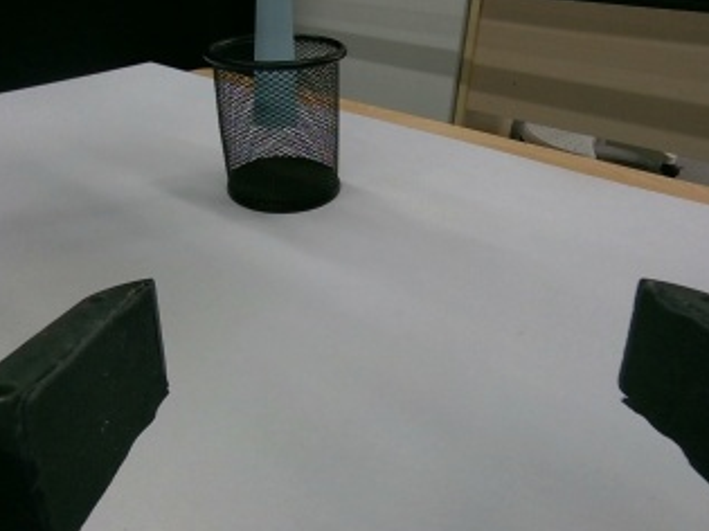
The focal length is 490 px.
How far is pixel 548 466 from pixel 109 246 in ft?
0.85

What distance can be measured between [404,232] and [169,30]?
1.21m

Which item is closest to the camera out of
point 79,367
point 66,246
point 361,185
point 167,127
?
point 79,367

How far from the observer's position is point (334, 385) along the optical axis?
21.0 cm

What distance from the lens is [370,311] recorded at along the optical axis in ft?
0.82

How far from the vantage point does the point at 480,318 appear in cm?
25.0

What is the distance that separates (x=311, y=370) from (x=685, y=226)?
0.28 m

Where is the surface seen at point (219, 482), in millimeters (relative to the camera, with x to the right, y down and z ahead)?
(-48, 77, 172)

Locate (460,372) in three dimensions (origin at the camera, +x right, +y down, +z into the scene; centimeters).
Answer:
(4.7, 4.8, 21.9)

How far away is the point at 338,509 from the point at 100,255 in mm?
205

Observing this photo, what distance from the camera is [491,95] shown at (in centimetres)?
146.9

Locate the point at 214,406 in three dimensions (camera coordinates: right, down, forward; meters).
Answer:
(-0.057, 0.058, 0.199)

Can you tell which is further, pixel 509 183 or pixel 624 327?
pixel 509 183

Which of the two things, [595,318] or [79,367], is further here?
[595,318]

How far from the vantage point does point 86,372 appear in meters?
0.07

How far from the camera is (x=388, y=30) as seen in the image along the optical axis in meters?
1.51

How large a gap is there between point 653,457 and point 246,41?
0.33 meters

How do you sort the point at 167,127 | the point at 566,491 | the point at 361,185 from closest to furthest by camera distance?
the point at 566,491, the point at 361,185, the point at 167,127

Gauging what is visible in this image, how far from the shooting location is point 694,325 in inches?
3.10

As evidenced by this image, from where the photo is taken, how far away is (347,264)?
0.29 metres

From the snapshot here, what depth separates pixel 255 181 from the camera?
0.32 meters

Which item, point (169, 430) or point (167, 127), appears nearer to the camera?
point (169, 430)

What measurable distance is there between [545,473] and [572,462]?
13 millimetres
